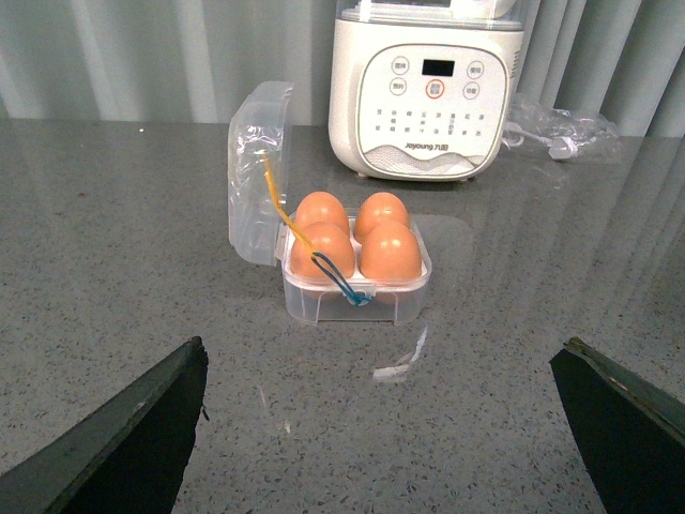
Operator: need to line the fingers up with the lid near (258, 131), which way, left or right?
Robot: Left
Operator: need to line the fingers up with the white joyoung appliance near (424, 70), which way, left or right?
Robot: Right
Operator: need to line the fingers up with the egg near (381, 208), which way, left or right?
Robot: Right
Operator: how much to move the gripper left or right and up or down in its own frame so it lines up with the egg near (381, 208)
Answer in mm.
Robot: 21 mm right and 53 mm down
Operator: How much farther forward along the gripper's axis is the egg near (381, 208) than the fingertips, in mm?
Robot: Approx. 216 mm
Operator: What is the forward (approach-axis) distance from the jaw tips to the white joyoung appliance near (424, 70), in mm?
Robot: Approx. 378 mm
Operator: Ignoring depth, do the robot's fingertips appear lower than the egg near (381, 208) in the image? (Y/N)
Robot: Y
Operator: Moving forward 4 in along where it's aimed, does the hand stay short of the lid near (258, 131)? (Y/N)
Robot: Y
